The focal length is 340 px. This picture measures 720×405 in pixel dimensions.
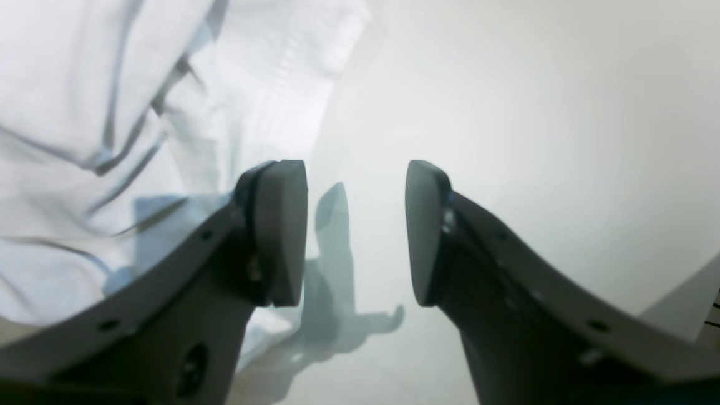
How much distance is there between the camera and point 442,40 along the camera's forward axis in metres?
0.169

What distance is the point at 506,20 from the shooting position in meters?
0.175

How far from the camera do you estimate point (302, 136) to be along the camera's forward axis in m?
0.164

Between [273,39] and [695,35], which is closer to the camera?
[273,39]

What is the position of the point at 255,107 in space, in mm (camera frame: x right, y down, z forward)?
(-47, -43, 157)

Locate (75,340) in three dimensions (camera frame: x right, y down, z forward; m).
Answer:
(-0.041, 0.020, 0.050)

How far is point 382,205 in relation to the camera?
0.583 ft

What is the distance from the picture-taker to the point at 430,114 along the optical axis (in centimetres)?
17.4

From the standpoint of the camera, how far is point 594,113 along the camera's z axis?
0.650 ft

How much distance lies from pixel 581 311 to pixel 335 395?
0.178 metres

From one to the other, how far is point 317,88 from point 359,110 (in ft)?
0.070

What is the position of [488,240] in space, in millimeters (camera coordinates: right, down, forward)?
(27, 8, 72)

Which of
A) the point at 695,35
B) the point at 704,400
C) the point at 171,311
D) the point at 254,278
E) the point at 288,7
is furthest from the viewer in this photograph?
the point at 695,35

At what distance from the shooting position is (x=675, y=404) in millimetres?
38

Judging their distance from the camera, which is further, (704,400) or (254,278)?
(254,278)

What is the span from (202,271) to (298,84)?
112mm

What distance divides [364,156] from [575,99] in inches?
5.13

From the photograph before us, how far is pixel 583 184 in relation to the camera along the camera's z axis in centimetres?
20.5

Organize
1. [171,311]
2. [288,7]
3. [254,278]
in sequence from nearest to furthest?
[171,311] < [254,278] < [288,7]

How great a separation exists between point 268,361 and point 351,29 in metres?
0.169

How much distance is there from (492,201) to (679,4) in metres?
0.173

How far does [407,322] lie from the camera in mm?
196
